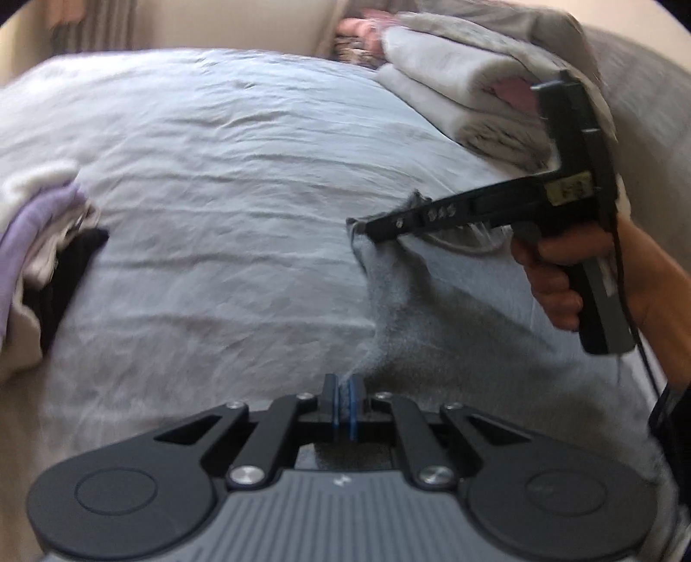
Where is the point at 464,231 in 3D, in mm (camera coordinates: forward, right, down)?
(319, 130, -77)

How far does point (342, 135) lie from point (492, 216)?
347 mm

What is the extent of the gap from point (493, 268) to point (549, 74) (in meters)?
0.53

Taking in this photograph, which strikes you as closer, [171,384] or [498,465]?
[498,465]

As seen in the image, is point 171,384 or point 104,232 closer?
point 171,384

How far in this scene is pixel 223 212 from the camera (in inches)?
9.87

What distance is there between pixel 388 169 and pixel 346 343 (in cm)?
28.3

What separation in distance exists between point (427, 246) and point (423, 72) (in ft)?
2.18

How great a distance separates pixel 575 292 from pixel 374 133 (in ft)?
1.40

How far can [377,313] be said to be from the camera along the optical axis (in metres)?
0.22

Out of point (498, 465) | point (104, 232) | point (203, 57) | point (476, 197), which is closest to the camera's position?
point (498, 465)

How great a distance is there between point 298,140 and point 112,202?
0.25 meters

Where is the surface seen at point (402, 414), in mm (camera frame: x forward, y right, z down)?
(91, 18, 33)

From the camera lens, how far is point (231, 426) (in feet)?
0.26

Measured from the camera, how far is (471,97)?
1.774ft

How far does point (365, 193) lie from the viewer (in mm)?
333

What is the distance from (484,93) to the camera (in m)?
0.53

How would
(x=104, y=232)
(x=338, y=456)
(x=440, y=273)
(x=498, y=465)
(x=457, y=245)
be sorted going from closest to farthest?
(x=498, y=465) → (x=338, y=456) → (x=104, y=232) → (x=440, y=273) → (x=457, y=245)

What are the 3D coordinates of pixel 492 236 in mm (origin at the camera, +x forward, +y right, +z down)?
(340, 176, -79)

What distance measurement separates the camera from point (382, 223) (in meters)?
0.24

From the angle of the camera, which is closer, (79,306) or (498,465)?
(498,465)

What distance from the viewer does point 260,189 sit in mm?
287

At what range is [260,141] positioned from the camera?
1.185 ft
